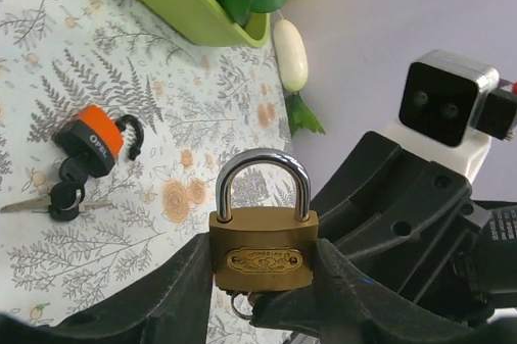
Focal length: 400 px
Taking the brass padlock as reference, does the orange-and-black lock lie to the right or left of it in the picture?
=> left
For grasp planning: is the width of the brass padlock less than 20 mm?
=> no
Take the orange-and-black lock as the reference point: in the frame, is the brass padlock up or down from it?
=> down
If the robot picked up the orange-and-black lock and set it down at the brass padlock, would the object move farther from the camera or closer to the camera?
=> closer
